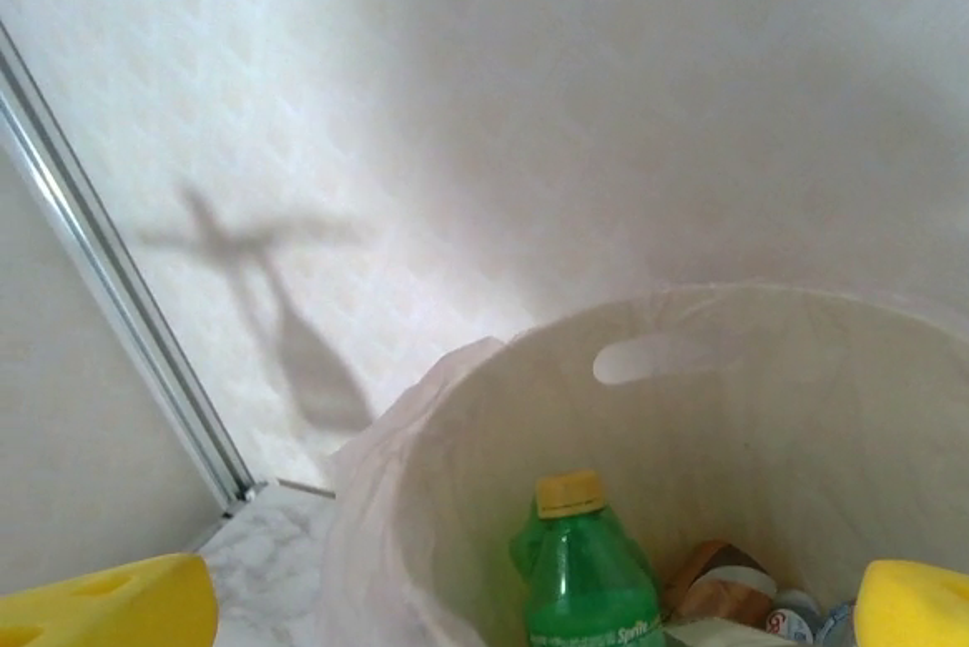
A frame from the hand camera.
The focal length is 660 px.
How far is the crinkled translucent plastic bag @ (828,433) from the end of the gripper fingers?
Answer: 32.5 cm.
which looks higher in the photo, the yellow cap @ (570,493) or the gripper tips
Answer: The yellow cap @ (570,493).
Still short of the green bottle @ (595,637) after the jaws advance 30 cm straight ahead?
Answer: No.
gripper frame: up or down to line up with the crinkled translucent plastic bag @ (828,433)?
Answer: Down.
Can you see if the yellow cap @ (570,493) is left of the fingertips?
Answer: No.
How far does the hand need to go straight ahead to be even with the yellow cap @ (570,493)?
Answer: 17.3 cm.
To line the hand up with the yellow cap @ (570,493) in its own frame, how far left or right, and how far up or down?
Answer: Right 1.6 cm, down 11.7 cm.
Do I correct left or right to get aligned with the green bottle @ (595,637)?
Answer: Right.
